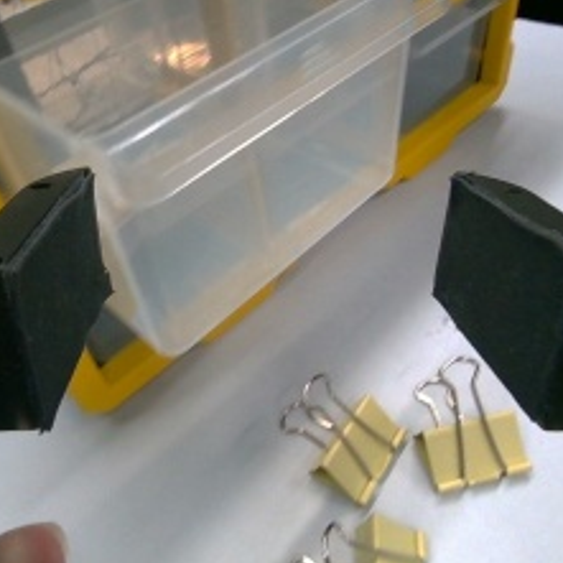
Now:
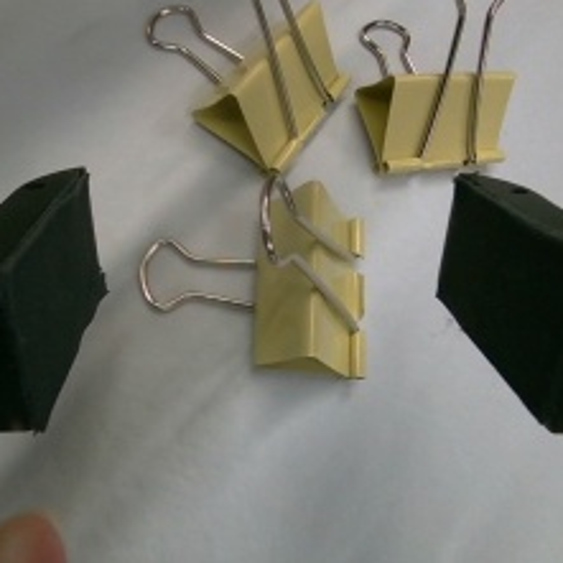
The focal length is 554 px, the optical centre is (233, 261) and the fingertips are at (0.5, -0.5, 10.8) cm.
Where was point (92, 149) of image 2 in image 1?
[249, 499]
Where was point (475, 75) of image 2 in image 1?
[480, 418]
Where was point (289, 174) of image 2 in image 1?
[373, 504]
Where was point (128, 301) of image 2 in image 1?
out of view
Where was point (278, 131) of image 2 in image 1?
[359, 477]
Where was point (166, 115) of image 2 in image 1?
[296, 474]
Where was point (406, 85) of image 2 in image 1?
[433, 436]
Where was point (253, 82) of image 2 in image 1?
[334, 455]
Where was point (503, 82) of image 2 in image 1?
[506, 417]
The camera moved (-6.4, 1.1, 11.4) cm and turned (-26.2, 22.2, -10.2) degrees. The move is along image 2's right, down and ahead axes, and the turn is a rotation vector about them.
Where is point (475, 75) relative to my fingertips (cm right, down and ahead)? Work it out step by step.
Same point in image 1: (480, 418)
Lens distortion: small
Without the rotation = (480, 418) rotated by (26.2, -22.2, 10.2) degrees = (239, 174)
Disparity in x = 239 − 475 = -236 px
Pixels from centre = 239 − 233 = 6 px
Depth = (focal length × move right − pixels from centre × move ahead) / disparity = (554 × (-6.4) − 6 × 11.4) / (-236) = (-3545.6 − 68.4) / (-236) = -3614 / (-236) = 15.3 cm
Right of the camera = (x − centre x) × depth / focal length = (475 − 233) × 15.3 / 554 = 6.7 cm
Down from the camera = (y − centre y) × depth / focal length = (75 − 261) × 15.3 / 554 = -5.1 cm
From the fingertips = (right, down, depth) − fingertips = (6.7, -5.1, 15.3) − (0.5, -0.5, 10.8) = (6.2, -4.6, 4.5) cm
If I closed now, would that point be between the fingertips? no
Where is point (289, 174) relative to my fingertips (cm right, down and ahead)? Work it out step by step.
Same point in image 1: (373, 504)
Lens distortion: small
Without the rotation = (373, 504) rotated by (26.2, -22.2, 10.2) degrees = (131, 234)
Disparity in x = 131 − 289 = -158 px
Pixels from centre = 131 − 233 = -102 px
Depth = (focal length × move right − pixels from centre × move ahead) / disparity = (554 × (-6.4) − (-102) × 11.4) / (-158) = (-3545.6 − (-1162.8)) / (-158) = -2382.8 / (-158) = 15.1 cm
Right of the camera = (x − centre x) × depth / focal length = (289 − 233) × 15.1 / 554 = 1.5 cm
Down from the camera = (y − centre y) × depth / focal length = (174 − 261) × 15.1 / 554 = -2.4 cm
From the fingertips = (right, down, depth) − fingertips = (1.5, -2.4, 15.1) − (0.5, -0.5, 10.8) = (1.0, -1.9, 4.3) cm
If I closed now, would that point be between the fingertips? no
